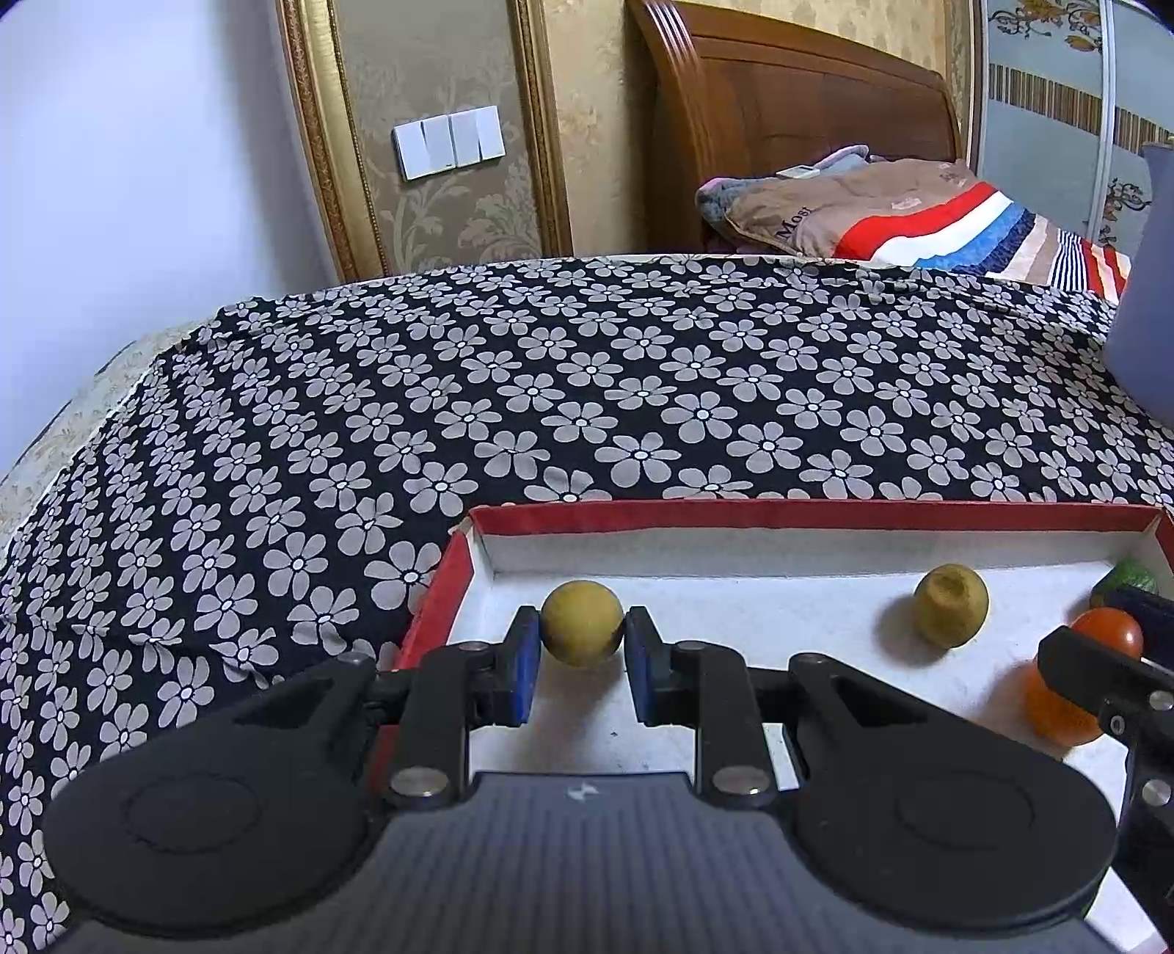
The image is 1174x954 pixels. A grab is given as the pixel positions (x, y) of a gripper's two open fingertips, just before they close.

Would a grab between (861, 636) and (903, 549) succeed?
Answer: No

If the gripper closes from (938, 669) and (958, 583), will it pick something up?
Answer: Yes

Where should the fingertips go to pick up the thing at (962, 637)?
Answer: [[862, 647], [1007, 600]]

